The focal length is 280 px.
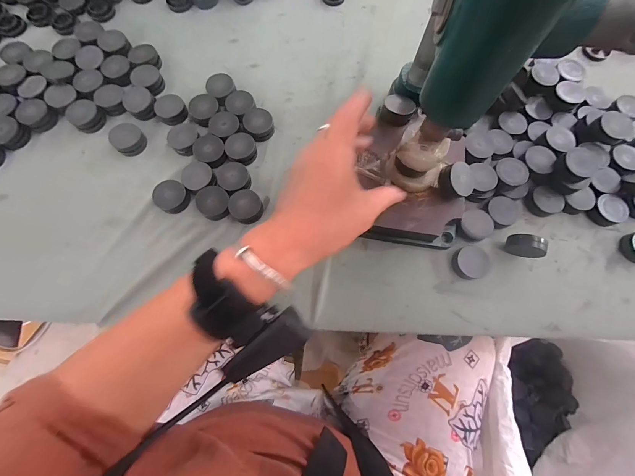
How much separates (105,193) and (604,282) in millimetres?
537

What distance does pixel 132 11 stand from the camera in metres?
0.373

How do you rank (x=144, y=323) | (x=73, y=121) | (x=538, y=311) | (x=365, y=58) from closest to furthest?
(x=144, y=323)
(x=538, y=311)
(x=73, y=121)
(x=365, y=58)

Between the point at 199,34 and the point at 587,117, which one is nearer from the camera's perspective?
the point at 587,117

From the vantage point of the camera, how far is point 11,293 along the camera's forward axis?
11.29 inches

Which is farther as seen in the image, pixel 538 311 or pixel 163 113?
pixel 163 113

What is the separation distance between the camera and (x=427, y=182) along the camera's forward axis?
0.266 meters

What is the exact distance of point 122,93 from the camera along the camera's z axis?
0.322m

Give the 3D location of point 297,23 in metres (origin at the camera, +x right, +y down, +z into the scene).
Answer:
(-0.027, -0.291, 0.374)

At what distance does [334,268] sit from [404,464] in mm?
226

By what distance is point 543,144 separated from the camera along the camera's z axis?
0.305 m

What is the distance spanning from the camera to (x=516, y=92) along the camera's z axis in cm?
32.0

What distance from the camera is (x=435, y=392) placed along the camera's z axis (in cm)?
30.6

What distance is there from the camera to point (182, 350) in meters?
0.192

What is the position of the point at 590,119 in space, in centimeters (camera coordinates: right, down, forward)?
(30.6, -13.2, 30.9)

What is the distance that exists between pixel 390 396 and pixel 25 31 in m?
0.652

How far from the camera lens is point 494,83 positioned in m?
0.156

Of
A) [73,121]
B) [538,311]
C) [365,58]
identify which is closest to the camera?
[538,311]

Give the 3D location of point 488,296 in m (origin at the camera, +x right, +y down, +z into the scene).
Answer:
(0.172, 0.059, 0.278)

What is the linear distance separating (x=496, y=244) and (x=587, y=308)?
4.29 inches

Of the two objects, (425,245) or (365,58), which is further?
(365,58)

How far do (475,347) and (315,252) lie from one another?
0.792 feet

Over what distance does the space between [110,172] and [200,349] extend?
0.240 metres
